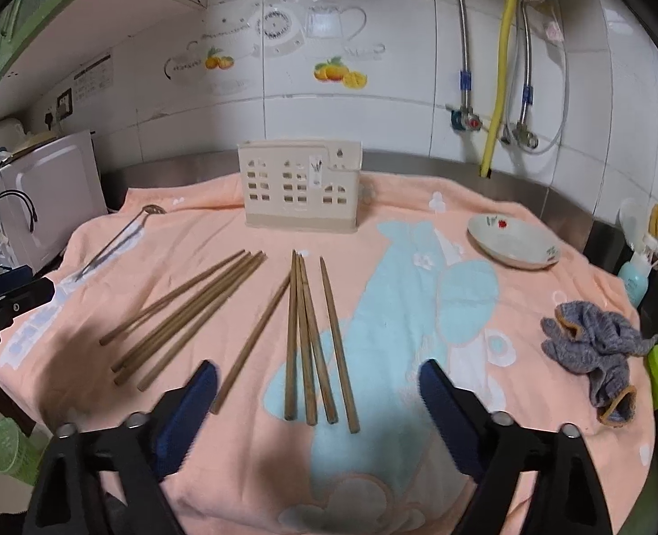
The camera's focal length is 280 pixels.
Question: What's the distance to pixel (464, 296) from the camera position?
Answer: approx. 0.312 m

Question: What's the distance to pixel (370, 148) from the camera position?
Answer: approx. 0.510 m

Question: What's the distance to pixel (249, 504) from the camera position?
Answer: approx. 0.125 m

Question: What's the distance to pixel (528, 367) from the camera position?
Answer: approx. 0.216 m

